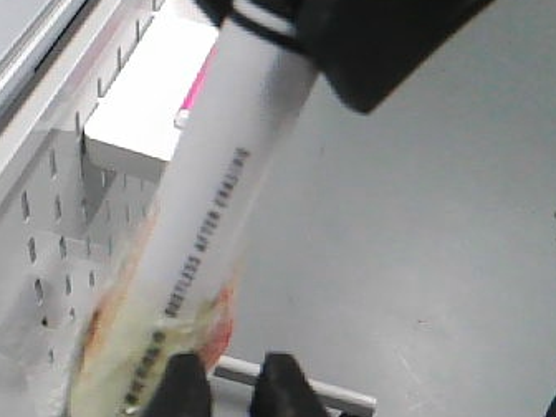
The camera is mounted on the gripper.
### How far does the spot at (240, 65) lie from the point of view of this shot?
10.6 centimeters

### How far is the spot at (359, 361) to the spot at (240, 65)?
121.3 centimeters

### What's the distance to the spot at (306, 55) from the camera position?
10.6 centimeters

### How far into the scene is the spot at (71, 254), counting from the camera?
61.3 centimeters

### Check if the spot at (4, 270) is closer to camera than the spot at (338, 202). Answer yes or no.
yes

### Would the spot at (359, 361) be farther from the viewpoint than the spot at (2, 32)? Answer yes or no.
yes

